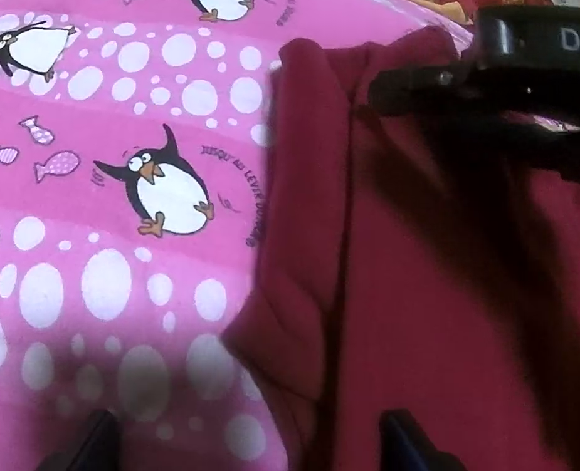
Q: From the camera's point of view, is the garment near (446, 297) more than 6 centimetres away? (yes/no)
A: Yes.
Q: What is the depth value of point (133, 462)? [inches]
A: 3.7 inches.
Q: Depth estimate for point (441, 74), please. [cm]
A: 11.3 centimetres.
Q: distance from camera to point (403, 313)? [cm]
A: 11.9 centimetres.
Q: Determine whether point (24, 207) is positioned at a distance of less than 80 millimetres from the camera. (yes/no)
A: No.
